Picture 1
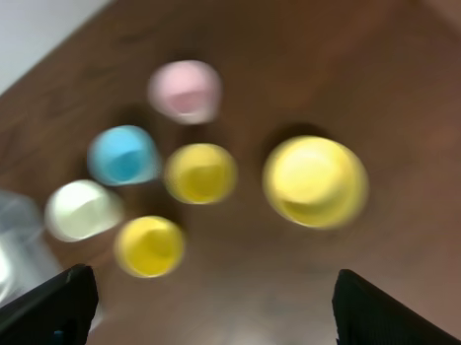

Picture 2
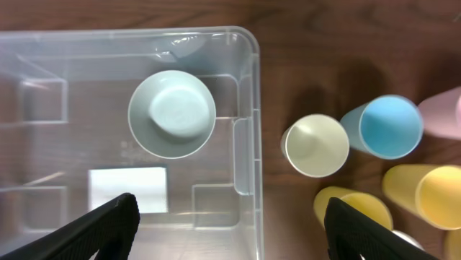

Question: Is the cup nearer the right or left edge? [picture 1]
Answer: left

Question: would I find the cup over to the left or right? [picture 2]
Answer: right

